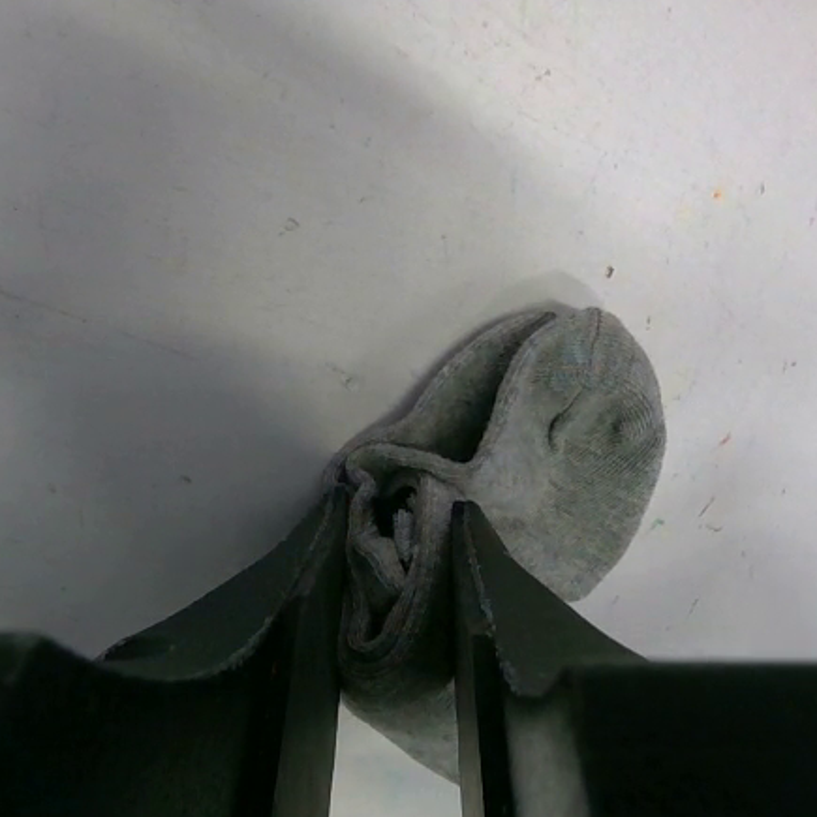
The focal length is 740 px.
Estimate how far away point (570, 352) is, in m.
0.160
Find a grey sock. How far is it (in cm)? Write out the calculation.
Pixel: (538, 427)
Edge pixels: (344, 683), (617, 322)
Size in pixels = sqrt((617 - 344)^2 + (683 - 322)^2) = 453 px
Physical size: about 9.6 cm
Distance = focal length * physical size / size in pixels = 740 * 9.6 / 453 = 15.7 cm
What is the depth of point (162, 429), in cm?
12.4
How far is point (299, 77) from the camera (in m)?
0.114
